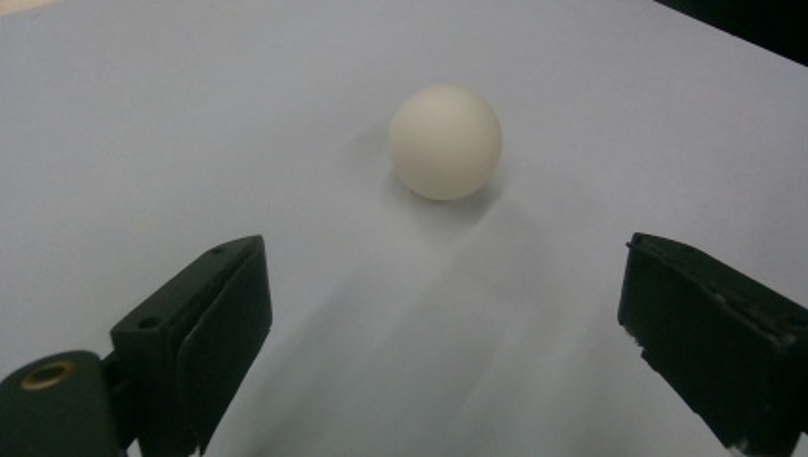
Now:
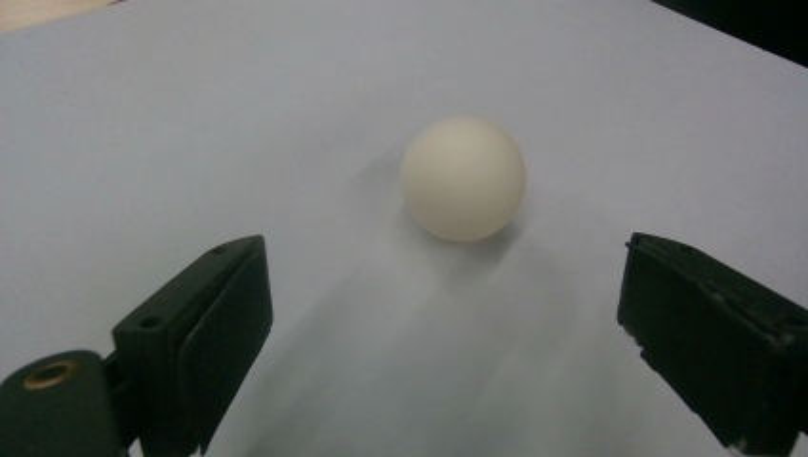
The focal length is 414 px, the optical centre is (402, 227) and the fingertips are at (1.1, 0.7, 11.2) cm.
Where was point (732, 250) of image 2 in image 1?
[722, 235]
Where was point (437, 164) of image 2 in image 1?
[421, 127]
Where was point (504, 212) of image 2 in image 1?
[483, 171]
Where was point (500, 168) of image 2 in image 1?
[479, 130]
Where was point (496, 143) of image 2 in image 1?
[475, 108]
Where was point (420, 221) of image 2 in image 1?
[408, 184]
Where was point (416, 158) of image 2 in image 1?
[402, 124]
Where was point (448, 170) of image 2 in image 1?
[432, 131]
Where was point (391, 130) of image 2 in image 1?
[381, 106]
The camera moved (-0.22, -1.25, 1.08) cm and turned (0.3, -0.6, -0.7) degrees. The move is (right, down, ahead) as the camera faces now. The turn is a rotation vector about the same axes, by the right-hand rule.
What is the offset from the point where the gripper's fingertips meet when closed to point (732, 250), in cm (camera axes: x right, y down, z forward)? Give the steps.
Match in image 1: (722, 235)
Lens distortion: small
Without the rotation = (722, 235) rotated by (-0.3, 0.6, 0.7) degrees = (729, 241)
Disparity in y = 241 - 250 = -9 px, too small to triangulate
Estimated depth ≈ 15.6 cm
Right of the camera ≈ 12.6 cm
Down from the camera ≈ 0.9 cm
Offset = (right, down, depth) - fingertips = (12.6, 0.9, 15.6) - (1.1, 0.7, 11.2) = (11.5, 0.2, 4.4) cm
Between the fingers? no
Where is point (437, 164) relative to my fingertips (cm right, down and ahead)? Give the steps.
Match in image 1: (421, 127)
Lens distortion: small
Without the rotation = (421, 127) rotated by (-0.3, 0.6, 0.7) degrees = (427, 130)
Disparity in y = 130 - 164 = -34 px
Pixels from centre = 130 - 227 = -97 px
Depth = (focal length · move down - pixels from centre · move ahead) / disparity = (414 · (-1.25) - (-97) · 1.08) / (-34) = (-517.5 - (-104.76)) / (-34) = -412.74 / (-34) = 12.1 cm
Right of the camera = (x - centre x) · depth / focal length = (437 - 402) · 12.1 / 414 = 1.0 cm
Down from the camera = (y - centre y) · depth / focal length = (164 - 227) · 12.1 / 414 = -1.8 cm
Offset = (right, down, depth) - fingertips = (1.0, -1.8, 12.1) - (1.1, 0.7, 11.2) = (-0.1, -2.5, 0.9) cm
Between the fingers? no
